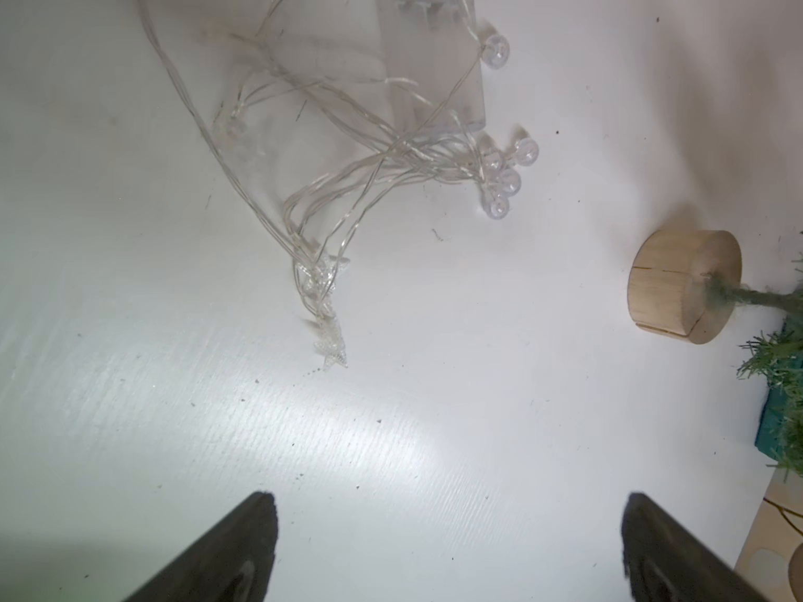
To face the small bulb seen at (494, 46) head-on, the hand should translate three centimetres right and thirteen centimetres up.
